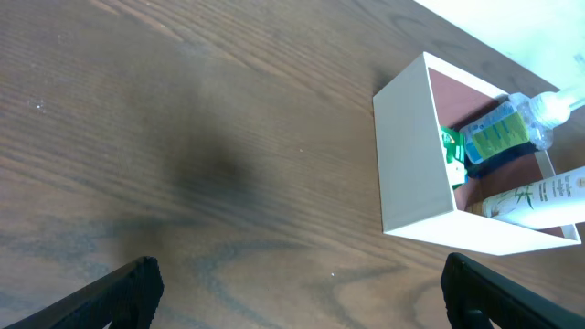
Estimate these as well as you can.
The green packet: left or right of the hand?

right

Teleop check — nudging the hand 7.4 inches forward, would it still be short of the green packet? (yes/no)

yes

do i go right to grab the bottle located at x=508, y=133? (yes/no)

yes

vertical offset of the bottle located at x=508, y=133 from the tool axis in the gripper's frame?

2.0 inches down

